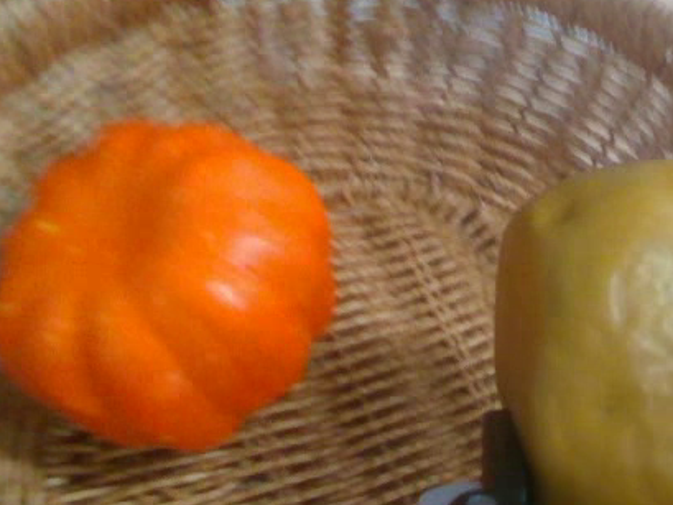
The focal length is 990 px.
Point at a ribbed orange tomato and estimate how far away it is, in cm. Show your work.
Pixel: (163, 295)
Edges: (87, 430), (242, 138)
Size in pixels = √((242 − 87)² + (430 − 138)²) = 331 px
True size ≈ 8.0 cm
Depth = focal length × true size / size in pixels = 990 × 8.0 / 331 = 23.9 cm
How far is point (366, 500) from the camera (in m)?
0.28
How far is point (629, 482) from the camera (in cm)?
15.1
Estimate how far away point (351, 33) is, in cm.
30.1
